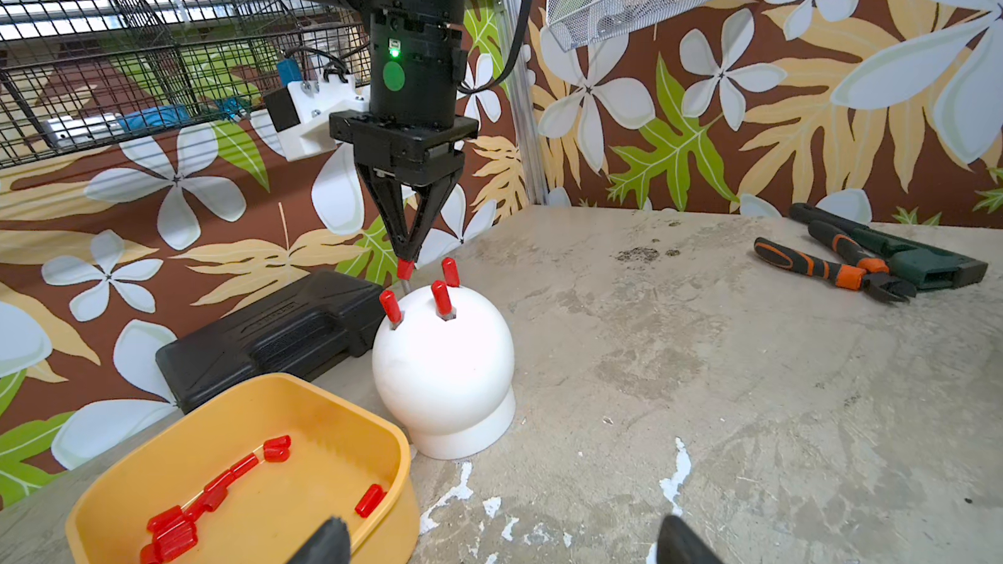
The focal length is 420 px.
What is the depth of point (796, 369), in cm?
34.8
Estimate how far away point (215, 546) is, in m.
0.320
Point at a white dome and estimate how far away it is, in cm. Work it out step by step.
Position in the image: (442, 376)
Edge pixels: (406, 294), (490, 444)
Size in pixels = √((490 − 406)² + (444 − 294)²) = 172 px
Physical size ≈ 13.0 cm
Depth = focal length × physical size ÷ size in pixels = 420 × 13.0 ÷ 172 = 31.7 cm
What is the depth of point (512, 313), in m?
0.527
